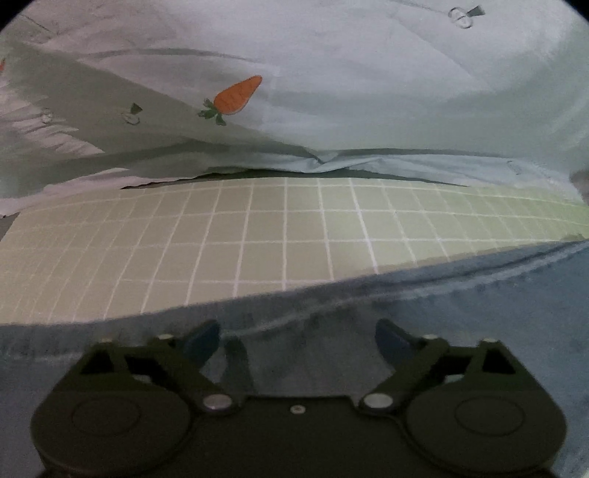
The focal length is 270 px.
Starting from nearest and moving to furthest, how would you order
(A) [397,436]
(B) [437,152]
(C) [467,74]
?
(A) [397,436] < (C) [467,74] < (B) [437,152]

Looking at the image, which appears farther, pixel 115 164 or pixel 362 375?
pixel 115 164

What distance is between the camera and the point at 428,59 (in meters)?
0.212

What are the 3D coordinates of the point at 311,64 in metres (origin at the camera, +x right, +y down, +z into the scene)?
(0.010, -0.189, 0.225)

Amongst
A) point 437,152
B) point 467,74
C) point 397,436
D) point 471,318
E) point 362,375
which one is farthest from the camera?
point 437,152

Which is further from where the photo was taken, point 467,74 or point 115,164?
point 115,164

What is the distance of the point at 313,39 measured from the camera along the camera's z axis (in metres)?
0.206

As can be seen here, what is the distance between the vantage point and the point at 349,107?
26.2 cm

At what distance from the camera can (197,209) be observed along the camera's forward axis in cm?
28.4

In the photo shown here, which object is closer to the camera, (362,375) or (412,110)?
(362,375)

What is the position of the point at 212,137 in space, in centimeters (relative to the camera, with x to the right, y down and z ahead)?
(-10.6, -14.0, 29.4)

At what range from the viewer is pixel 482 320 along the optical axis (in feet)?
0.566

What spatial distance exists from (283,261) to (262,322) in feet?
0.257

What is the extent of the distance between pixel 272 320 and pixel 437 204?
23.8 centimetres

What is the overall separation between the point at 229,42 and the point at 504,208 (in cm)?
38.5

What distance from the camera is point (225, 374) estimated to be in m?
0.135

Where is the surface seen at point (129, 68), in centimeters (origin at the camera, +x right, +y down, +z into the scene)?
(-19.6, -21.1, 21.2)

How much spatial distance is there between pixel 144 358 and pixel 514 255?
30.6 centimetres

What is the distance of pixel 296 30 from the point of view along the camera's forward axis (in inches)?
7.86

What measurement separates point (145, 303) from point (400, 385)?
203 mm

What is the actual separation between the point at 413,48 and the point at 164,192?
1.105ft

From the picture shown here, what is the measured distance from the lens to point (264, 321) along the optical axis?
160 mm

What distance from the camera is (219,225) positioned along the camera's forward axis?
264 millimetres
